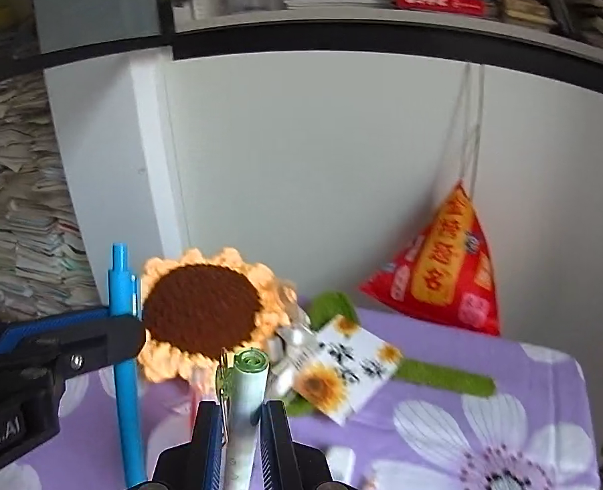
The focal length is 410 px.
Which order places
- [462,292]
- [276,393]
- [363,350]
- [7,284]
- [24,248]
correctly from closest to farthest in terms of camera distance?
[276,393] < [363,350] < [462,292] < [24,248] < [7,284]

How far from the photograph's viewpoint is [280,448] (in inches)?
3.50

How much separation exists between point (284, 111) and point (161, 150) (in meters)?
0.245

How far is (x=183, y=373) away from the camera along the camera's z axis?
36.4 centimetres

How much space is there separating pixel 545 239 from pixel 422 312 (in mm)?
264

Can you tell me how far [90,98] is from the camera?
0.653m

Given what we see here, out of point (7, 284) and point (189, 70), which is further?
point (7, 284)

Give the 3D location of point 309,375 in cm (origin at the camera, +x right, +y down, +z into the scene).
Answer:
(0.9, 12.4, 37.9)

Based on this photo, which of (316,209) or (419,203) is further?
(316,209)

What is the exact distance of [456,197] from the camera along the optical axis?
0.553 meters

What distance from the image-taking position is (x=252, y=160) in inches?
27.47

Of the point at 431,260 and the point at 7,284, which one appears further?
the point at 7,284

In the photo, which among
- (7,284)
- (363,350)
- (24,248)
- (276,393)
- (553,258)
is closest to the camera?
(276,393)

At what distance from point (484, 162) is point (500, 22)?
228 millimetres

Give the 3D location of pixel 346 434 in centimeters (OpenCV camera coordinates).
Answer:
(4.5, 17.2, 35.0)

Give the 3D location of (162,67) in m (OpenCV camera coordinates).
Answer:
(-0.232, -0.324, 0.660)

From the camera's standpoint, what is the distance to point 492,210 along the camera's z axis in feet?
1.982

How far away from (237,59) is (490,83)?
0.388 meters

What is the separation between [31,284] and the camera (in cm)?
114.9

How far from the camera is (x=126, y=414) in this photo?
0.160 m

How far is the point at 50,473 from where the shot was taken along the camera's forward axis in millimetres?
286

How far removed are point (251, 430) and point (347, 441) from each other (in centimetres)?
26.8

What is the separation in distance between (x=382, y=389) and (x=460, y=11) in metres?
0.525
